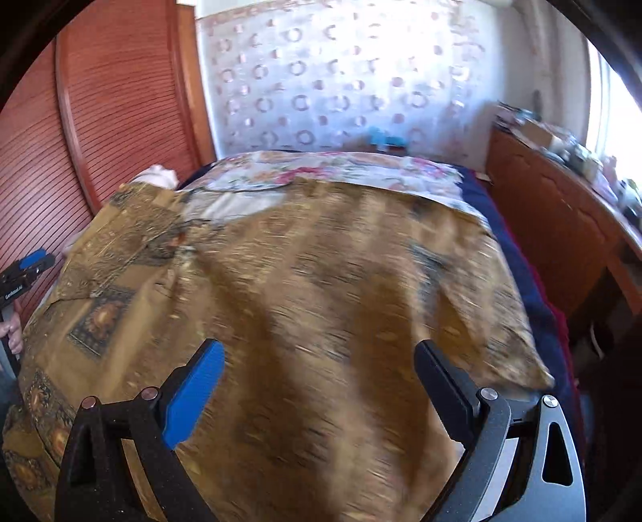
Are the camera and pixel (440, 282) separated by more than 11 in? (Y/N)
N
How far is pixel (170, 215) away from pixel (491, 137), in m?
2.127 m
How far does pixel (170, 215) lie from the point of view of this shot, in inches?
11.7 in
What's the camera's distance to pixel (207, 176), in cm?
108.8 cm
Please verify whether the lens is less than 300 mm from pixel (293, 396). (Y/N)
Y
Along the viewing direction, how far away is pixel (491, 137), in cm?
139.6 cm
